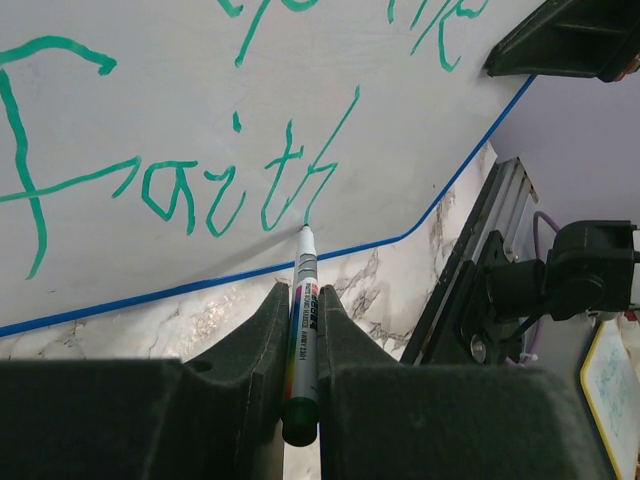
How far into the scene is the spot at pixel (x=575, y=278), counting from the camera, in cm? Approximately 35.9 centimetres.
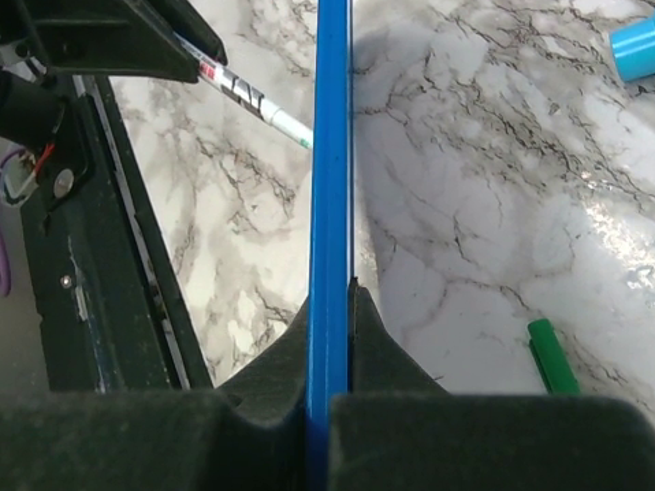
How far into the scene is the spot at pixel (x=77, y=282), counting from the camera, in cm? Approximately 48.1 centimetres.
